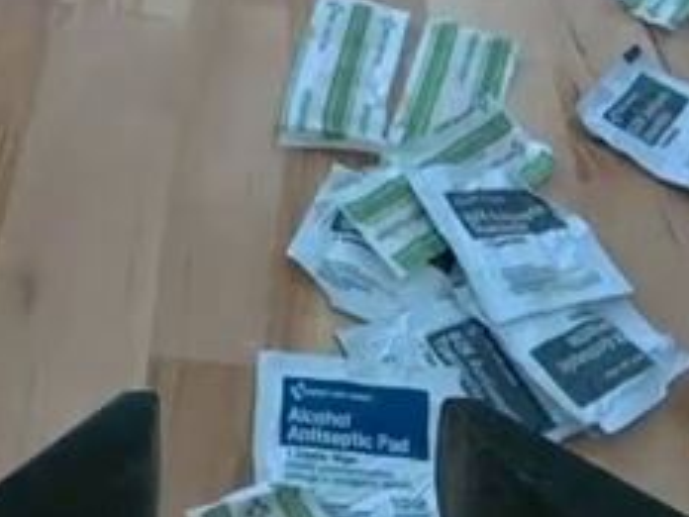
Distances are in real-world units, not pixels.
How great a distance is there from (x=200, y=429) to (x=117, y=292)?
0.046 meters

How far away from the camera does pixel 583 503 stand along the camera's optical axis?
80 mm

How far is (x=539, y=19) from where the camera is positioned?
1.250 feet

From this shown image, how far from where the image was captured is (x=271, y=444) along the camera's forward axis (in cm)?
23.3

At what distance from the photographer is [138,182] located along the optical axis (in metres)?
0.278

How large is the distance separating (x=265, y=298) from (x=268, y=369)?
0.079 feet

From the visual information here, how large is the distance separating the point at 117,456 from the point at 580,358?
0.203 metres

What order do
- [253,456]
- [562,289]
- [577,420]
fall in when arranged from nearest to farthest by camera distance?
[253,456], [577,420], [562,289]

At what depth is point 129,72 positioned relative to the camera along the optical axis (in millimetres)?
307

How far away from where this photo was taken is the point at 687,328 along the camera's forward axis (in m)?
0.294

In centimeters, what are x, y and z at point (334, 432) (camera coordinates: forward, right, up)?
(23.8, -0.3, -4.3)

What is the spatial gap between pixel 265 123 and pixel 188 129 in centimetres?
2.6

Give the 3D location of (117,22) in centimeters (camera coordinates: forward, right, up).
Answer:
(32.2, -7.7, 8.0)

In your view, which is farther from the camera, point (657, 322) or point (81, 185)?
point (657, 322)

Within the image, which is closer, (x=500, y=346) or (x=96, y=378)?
(x=96, y=378)

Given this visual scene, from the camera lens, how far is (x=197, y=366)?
0.242 meters

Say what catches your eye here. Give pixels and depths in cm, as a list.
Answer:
- white pad packet (354, 444): 23.7 cm

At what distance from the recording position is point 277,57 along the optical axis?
33.0cm
